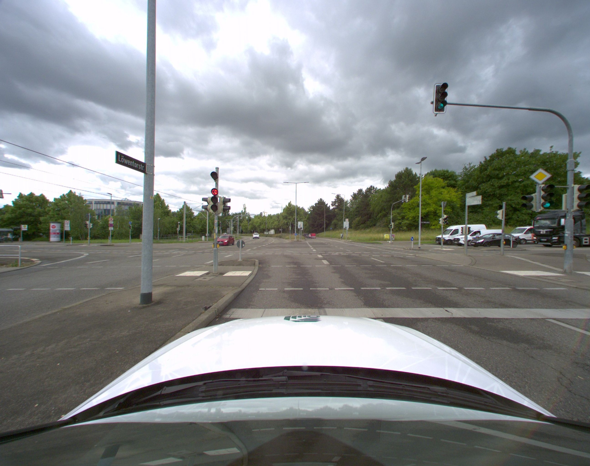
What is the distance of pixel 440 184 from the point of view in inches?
1802

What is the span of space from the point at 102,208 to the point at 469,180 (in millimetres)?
104821

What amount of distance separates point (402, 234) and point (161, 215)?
53.4 m

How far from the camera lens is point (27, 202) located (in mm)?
52444

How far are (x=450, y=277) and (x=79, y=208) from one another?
62375 mm

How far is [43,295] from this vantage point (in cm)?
558

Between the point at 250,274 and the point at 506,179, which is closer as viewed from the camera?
the point at 250,274

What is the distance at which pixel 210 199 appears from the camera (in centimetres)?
812

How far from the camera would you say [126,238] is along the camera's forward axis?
155ft

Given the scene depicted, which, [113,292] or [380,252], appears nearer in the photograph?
[113,292]

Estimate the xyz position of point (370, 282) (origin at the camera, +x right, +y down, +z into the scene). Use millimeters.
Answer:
(2167, 1518, 6745)

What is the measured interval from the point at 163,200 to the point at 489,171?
7998cm

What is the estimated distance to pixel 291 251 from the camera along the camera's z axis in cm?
1884

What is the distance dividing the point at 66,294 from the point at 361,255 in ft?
44.2

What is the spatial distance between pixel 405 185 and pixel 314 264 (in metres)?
49.2

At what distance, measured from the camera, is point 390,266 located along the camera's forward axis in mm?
9905

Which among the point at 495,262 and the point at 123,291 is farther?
the point at 495,262

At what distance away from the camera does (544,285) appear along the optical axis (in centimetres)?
619

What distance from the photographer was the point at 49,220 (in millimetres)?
51200

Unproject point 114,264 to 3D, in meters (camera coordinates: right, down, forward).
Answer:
(-9.40, 1.66, 11.22)

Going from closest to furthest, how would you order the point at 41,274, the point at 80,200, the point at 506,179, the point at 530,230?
the point at 41,274 → the point at 530,230 → the point at 506,179 → the point at 80,200

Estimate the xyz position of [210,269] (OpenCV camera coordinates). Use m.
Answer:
(-3.60, 1.52, 8.96)

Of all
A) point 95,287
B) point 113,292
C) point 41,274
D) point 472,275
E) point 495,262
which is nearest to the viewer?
point 113,292
